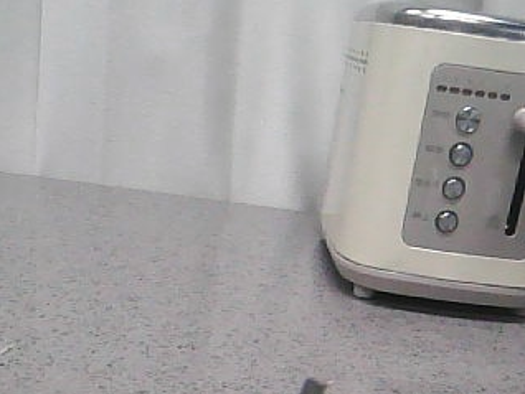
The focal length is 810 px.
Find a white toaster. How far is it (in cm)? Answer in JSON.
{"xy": [469, 112], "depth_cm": 47.3}
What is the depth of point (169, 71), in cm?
72.1
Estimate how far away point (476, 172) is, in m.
0.485
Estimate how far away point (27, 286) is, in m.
0.479
